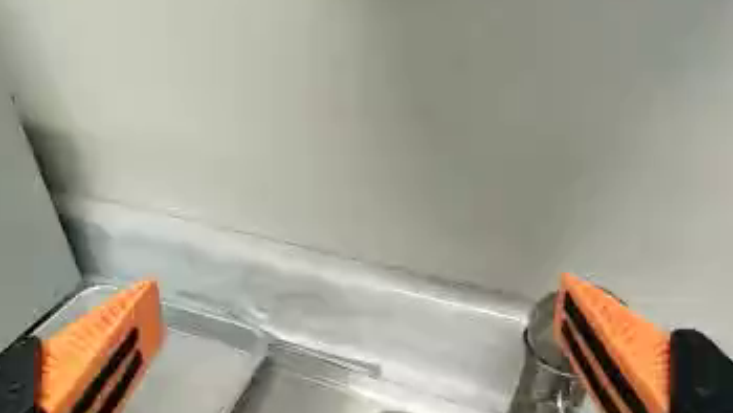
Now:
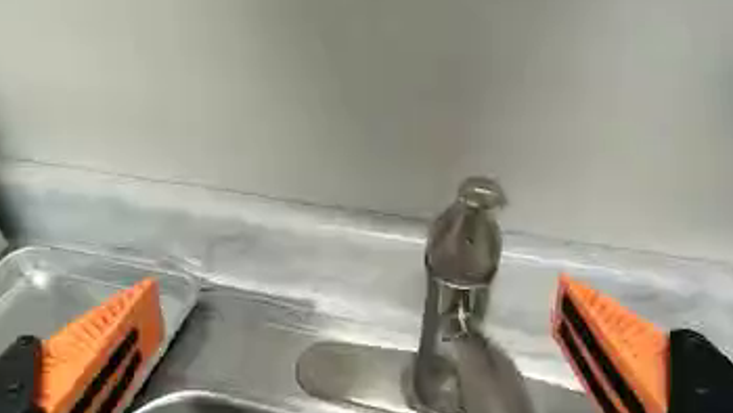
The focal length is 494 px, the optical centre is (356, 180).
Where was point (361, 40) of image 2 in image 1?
[462, 114]
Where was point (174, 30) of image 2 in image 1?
[278, 91]
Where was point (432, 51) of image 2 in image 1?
[534, 129]
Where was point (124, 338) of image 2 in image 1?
on the gripper
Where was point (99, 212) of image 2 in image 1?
[174, 257]
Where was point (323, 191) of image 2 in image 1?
[402, 256]
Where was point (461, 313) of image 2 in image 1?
[560, 401]
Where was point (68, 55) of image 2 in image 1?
[169, 107]
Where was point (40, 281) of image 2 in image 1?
hidden
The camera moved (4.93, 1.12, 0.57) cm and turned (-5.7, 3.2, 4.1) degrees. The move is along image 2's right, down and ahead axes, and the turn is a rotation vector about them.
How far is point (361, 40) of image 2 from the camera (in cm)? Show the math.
Match in image 1: (462, 114)
Lens distortion: small
With the camera's turn undone = (462, 114) rotated by (5.7, -3.2, -4.1) degrees = (428, 58)
Parallax in x = 428 - 361 = 67 px
Pixels from centre = 428 - 356 = 72 px
Depth = (focal length * move right - pixels from centre * move ahead) / parallax = (494 * 4.93 - 72 * 0.57) / 67 = (2435.42 - 41.04) / 67 = 2394.38 / 67 = 35.7 cm
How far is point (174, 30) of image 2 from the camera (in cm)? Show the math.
Match in image 1: (278, 91)
Lens distortion: small
With the camera's turn undone = (278, 91) rotated by (5.7, -3.2, -4.1) degrees = (239, 45)
Parallax in x = 239 - 174 = 65 px
Pixels from centre = 239 - 356 = -117 px
Depth = (focal length * move right - pixels from centre * move ahead) / parallax = (494 * 4.93 - (-117) * 0.57) / 65 = (2435.42 - (-66.69)) / 65 = 2502.11 / 65 = 38.5 cm
